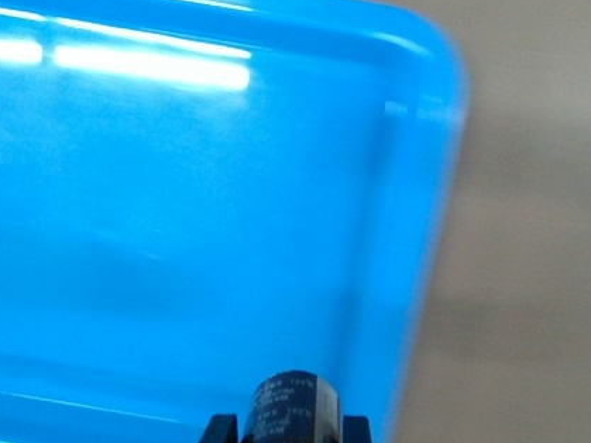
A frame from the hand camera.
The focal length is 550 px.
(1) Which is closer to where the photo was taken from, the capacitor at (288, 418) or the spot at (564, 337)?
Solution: The capacitor at (288, 418)
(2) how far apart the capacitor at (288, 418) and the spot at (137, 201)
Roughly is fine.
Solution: 18 cm
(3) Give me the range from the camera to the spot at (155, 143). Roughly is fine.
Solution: 29 cm
